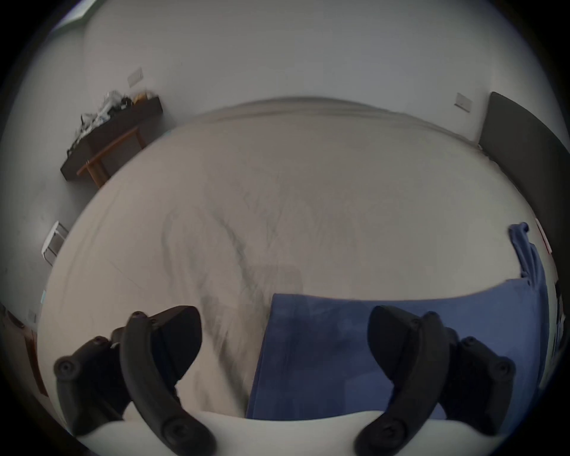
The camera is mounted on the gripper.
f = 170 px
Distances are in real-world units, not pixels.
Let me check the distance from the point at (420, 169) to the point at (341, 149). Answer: 176 mm
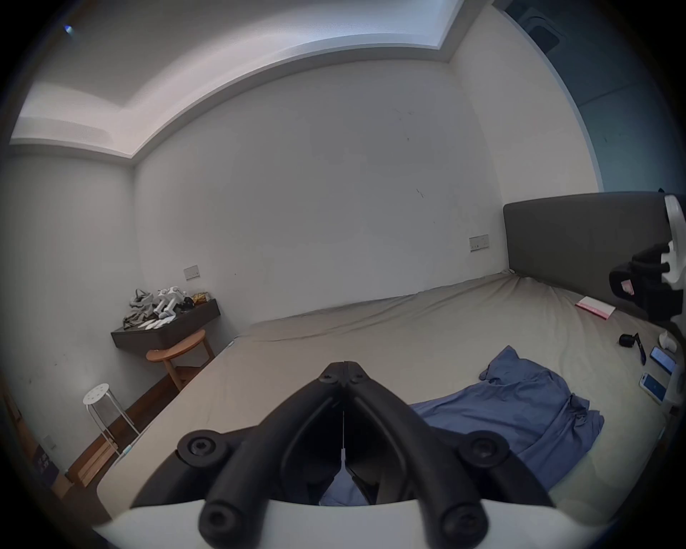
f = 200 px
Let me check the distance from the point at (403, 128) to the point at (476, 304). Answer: 1209 mm
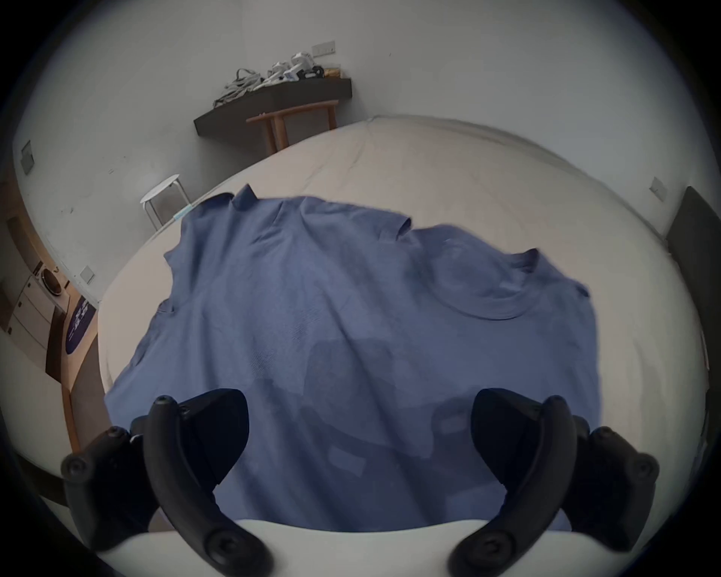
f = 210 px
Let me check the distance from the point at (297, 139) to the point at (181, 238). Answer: 1519 mm
